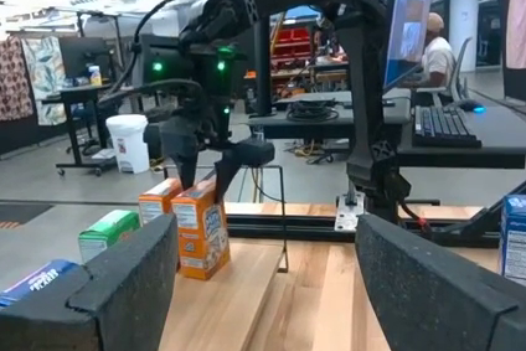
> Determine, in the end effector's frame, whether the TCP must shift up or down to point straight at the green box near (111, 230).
It's down.
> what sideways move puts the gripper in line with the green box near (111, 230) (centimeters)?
My estimate is 15.4 cm to the left.
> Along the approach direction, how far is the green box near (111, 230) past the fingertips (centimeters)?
Something like 32.2 cm.
